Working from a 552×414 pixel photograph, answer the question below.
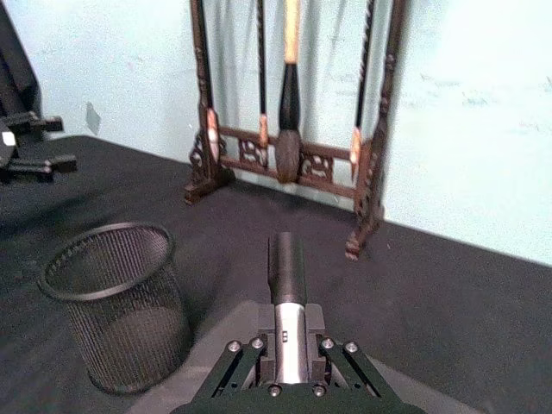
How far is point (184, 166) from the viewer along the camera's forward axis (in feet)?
2.056

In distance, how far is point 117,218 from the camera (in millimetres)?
468

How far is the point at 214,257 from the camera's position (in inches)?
15.23

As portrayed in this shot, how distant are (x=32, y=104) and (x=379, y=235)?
97.8 centimetres

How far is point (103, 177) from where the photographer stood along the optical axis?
0.597 metres

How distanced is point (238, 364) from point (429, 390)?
18.5 cm

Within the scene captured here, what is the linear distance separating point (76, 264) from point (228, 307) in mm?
134

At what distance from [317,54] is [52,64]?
70.3 centimetres

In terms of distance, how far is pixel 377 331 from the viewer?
0.948 feet

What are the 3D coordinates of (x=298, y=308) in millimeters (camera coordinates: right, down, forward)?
(11, 46, 153)

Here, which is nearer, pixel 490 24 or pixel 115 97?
pixel 490 24

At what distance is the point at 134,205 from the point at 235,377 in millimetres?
431

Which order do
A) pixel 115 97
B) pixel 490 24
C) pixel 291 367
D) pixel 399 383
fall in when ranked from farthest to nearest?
pixel 115 97, pixel 490 24, pixel 399 383, pixel 291 367

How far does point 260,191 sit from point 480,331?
34.2cm

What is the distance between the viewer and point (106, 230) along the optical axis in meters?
0.268

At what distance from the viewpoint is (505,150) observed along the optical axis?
0.340 meters

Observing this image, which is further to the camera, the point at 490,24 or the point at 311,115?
the point at 311,115

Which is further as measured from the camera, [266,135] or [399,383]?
[266,135]

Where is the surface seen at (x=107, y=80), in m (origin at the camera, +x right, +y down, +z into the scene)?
(-0.342, -0.260, 0.692)

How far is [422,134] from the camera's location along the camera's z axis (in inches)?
14.97

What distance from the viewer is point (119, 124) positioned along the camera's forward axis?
0.731m

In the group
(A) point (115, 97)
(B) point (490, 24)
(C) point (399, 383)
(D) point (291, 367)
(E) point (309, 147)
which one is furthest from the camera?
(A) point (115, 97)

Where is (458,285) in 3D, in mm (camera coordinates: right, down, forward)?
(184, 78, 337)
